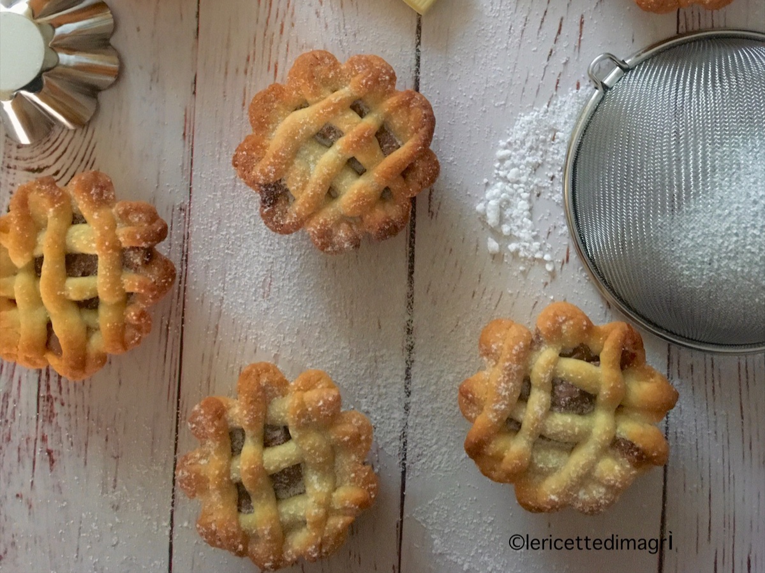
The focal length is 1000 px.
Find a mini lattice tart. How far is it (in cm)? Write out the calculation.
Pixel: (564, 410)
Endpoints: (479, 373), (667, 454)
Size in pixels = sqrt((667 - 479)^2 + (454 - 373)^2) = 205 px
Physical size ≈ 7.5 cm
Depth = focal length * physical size / size in pixels = 1000 * 7.5 / 205 = 36.6 cm
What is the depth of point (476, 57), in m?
0.397
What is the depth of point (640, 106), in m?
0.371
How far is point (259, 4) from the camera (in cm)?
39.8
